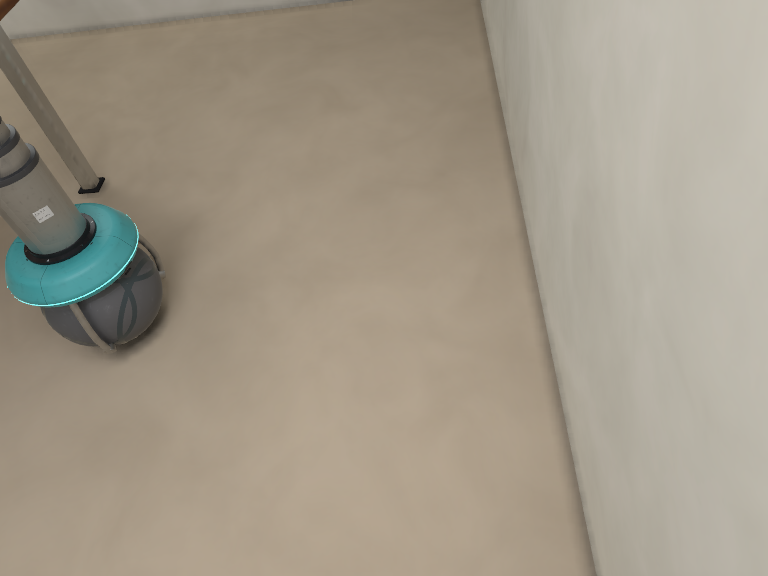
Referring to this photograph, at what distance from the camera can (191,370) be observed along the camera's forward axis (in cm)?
171.5

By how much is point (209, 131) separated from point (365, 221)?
3.191ft

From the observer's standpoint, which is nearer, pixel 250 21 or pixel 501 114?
pixel 501 114

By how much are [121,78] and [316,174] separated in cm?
143.5

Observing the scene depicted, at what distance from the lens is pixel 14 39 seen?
3403mm

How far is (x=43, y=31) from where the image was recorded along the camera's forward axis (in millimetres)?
3369

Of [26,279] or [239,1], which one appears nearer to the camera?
[26,279]

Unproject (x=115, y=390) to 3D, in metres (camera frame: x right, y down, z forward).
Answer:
(-0.801, 0.306, 1.702)

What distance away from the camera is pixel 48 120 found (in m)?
2.086

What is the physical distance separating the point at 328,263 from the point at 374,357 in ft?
1.378

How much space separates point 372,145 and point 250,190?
524mm

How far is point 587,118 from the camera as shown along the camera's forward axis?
108.8cm

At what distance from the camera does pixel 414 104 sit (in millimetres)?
2474

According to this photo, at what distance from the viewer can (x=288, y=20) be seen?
3135 mm

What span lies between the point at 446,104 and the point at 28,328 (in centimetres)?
180.6

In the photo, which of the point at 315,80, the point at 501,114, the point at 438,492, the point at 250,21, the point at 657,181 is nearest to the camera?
the point at 657,181

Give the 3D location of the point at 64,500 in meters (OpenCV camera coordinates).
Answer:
(-0.839, 0.558, 1.498)

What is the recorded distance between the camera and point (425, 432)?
59.06 inches

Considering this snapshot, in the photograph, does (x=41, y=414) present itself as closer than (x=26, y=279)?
No

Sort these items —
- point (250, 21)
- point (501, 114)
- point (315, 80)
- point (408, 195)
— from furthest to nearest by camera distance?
point (250, 21) > point (315, 80) > point (501, 114) > point (408, 195)

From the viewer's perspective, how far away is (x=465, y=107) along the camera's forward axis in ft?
7.923

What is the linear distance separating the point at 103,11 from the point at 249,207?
2019 mm

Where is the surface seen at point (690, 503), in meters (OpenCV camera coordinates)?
(0.388, 0.273, 0.723)
